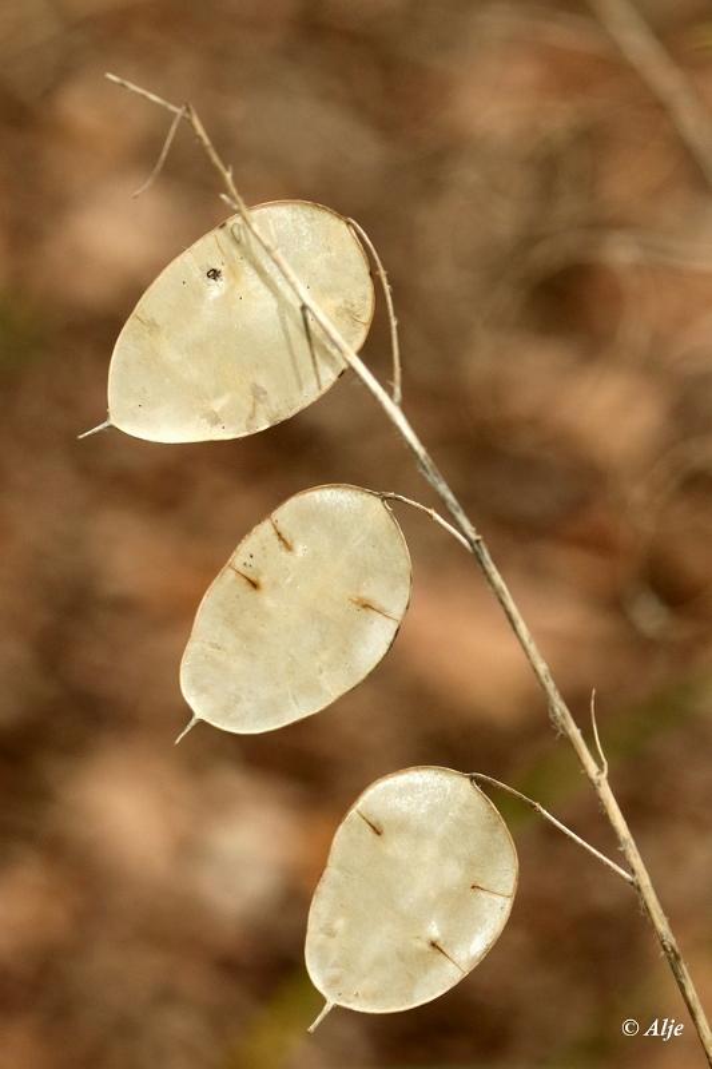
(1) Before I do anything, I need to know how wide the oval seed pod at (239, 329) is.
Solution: 2.6 centimetres
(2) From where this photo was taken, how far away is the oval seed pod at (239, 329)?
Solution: 24.9 centimetres
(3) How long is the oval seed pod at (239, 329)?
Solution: 4.0 centimetres
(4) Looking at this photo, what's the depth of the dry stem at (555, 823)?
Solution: 22.7 centimetres
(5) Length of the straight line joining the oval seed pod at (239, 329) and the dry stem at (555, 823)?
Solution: 7.7 centimetres
